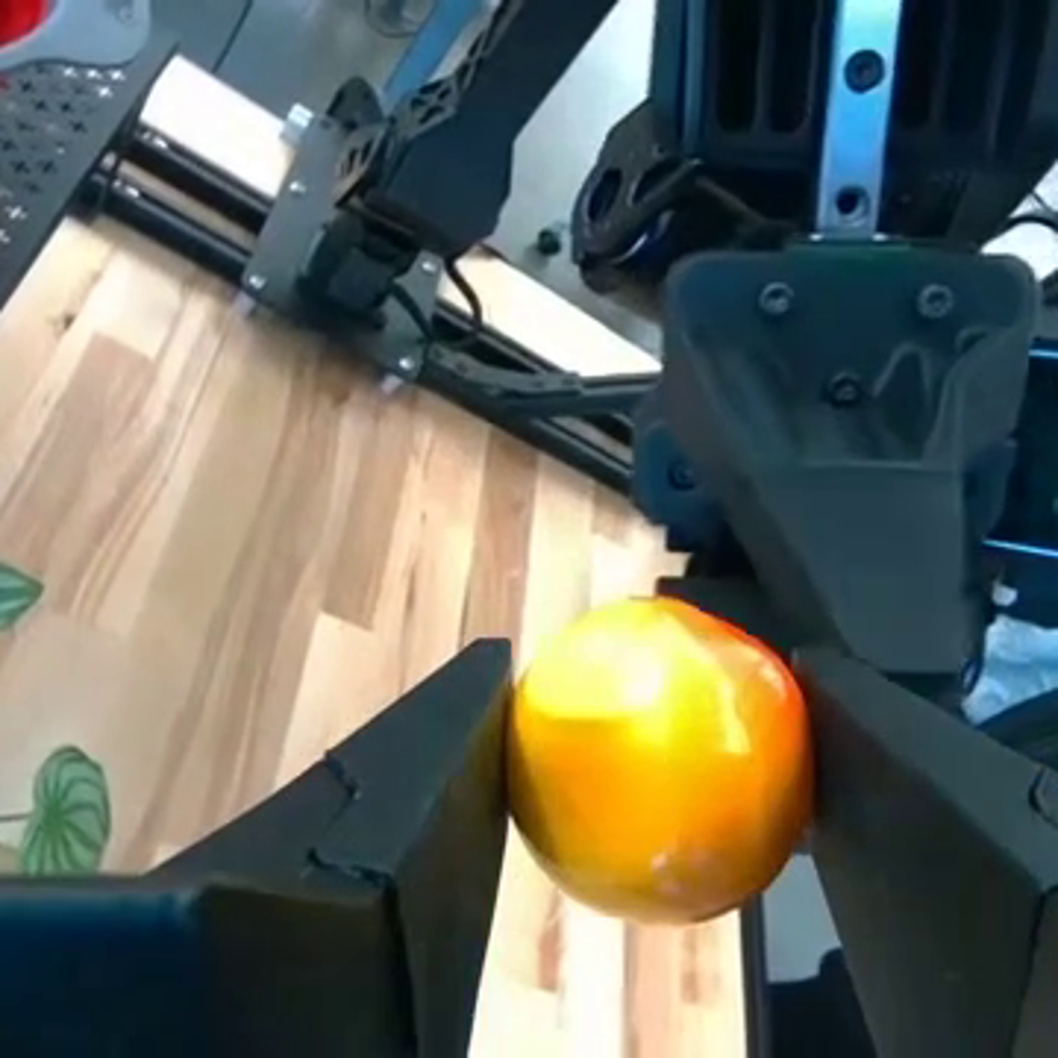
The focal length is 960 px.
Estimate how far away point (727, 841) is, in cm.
8.6
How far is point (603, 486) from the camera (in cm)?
74.1
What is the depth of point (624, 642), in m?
0.090
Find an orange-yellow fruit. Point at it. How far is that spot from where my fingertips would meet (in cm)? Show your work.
Where the fingertips would meet: pixel (652, 704), depth ≈ 11.0 cm
Orange-yellow fruit: pixel (665, 759), depth ≈ 8.5 cm
Forward = object depth - fingertip depth = 8.5 - 11.0 = -2.5 cm
Right of the fingertips ≈ -0.1 cm
Down from the fingertips ≈ 0.1 cm
Distance = sqrt(forward^2 + right^2 + down^2) = sqrt((-2.5)^2 + (-0.1)^2 + 0.1^2) = 2.5 cm
